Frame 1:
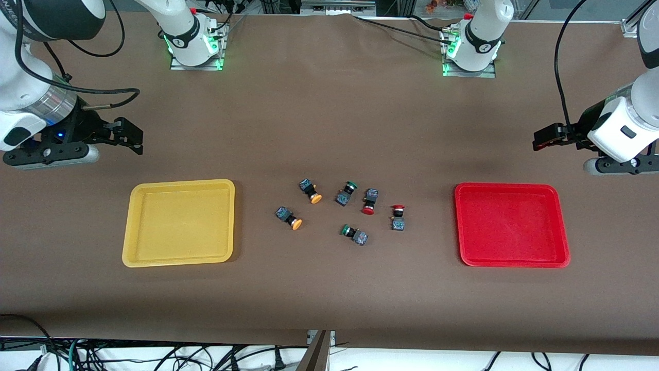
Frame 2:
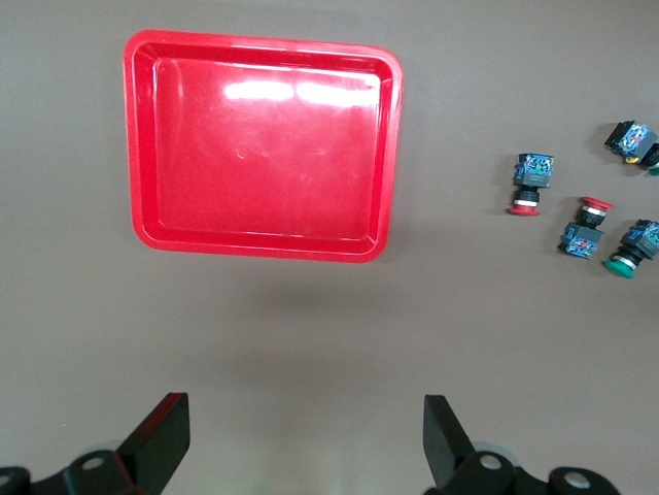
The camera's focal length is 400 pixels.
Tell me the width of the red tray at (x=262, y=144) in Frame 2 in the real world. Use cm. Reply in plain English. Close to 33.1 centimeters.
